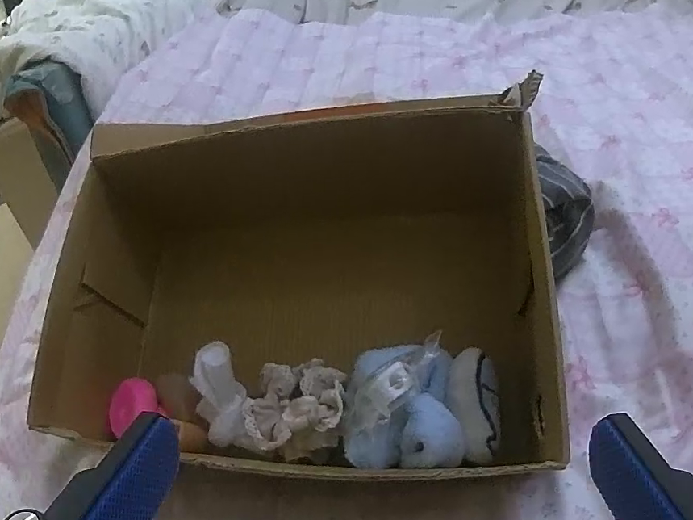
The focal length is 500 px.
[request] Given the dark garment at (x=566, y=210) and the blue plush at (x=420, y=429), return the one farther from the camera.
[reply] the dark garment
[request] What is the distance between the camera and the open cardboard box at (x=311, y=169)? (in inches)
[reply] about 11.8 in
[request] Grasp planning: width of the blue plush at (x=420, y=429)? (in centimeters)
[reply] about 3.0 cm
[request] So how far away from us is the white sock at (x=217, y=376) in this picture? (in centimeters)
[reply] about 27.0 cm
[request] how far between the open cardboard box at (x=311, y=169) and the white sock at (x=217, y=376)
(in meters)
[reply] about 0.137 m
